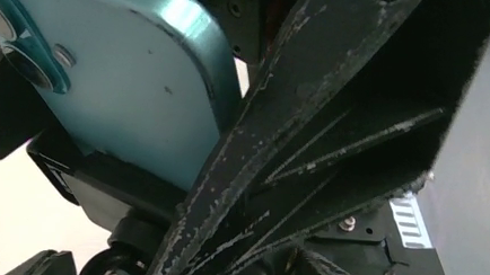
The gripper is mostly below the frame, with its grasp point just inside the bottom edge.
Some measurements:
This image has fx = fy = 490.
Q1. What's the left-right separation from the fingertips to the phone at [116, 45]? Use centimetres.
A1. Left by 1.1 centimetres

